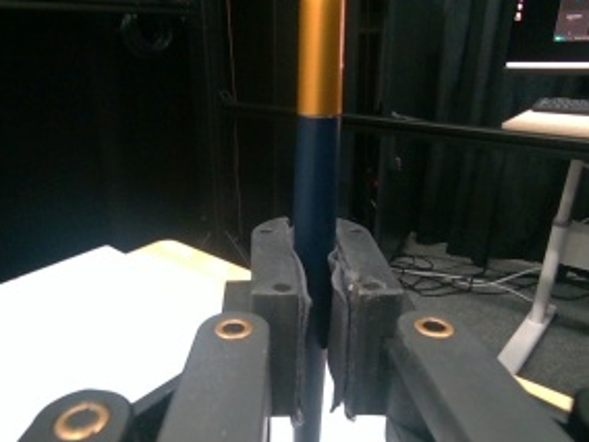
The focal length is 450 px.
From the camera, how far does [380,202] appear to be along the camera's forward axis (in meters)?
1.606

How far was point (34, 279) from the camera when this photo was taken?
52.2cm

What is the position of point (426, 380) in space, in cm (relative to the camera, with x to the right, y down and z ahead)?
(1.8, 2.2, 6.2)

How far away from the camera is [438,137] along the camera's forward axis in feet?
3.451

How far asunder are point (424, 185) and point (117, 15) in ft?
4.682

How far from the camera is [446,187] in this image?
206.1cm

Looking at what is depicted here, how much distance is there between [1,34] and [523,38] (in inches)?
56.64

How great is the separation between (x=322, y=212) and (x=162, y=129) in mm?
1366

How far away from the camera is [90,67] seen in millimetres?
1128

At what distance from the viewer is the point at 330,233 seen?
3.71 inches

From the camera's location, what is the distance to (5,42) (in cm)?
94.7

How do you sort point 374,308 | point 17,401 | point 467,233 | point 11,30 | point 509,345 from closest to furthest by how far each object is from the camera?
point 374,308 < point 17,401 < point 11,30 < point 509,345 < point 467,233

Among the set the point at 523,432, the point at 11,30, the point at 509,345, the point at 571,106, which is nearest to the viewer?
the point at 523,432

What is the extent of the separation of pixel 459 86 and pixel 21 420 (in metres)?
1.966

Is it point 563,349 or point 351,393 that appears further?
point 563,349

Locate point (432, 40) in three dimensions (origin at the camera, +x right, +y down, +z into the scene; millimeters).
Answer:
(556, -731, 1867)

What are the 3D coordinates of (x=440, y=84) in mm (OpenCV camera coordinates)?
(607, -572, 1926)

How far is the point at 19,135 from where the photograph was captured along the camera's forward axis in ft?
3.318

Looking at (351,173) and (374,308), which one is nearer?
(374,308)

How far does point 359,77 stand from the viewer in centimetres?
157.4

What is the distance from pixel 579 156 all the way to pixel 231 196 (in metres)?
1.023

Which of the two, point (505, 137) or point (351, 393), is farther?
point (505, 137)

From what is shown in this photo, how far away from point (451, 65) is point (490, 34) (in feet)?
0.585
